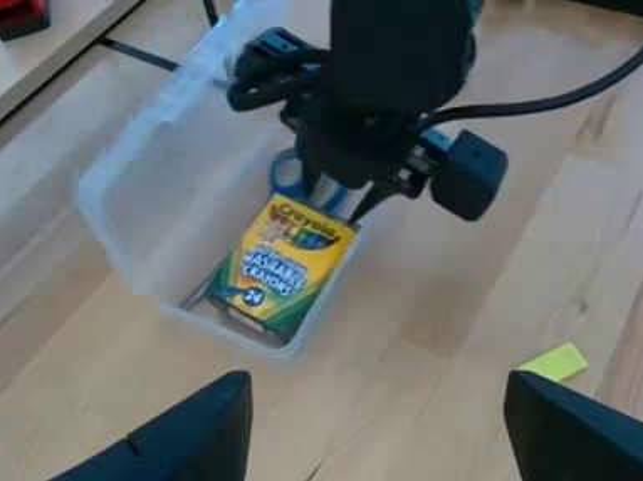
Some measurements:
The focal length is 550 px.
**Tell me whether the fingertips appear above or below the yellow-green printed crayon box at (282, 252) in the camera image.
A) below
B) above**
A

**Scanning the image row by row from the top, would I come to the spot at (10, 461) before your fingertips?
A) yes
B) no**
B

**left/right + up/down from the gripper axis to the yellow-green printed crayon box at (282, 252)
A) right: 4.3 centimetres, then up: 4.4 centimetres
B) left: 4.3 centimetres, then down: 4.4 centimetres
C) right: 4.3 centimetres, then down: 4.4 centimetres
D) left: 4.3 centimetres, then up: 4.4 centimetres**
B

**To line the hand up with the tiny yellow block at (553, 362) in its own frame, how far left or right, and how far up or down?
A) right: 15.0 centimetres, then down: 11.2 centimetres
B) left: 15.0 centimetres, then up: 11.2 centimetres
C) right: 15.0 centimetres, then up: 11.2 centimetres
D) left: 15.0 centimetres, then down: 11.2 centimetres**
A

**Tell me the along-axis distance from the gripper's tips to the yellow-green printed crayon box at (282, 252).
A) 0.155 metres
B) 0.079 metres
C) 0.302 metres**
C

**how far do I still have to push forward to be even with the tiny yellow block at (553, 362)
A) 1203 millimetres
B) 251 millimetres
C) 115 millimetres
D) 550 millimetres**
B

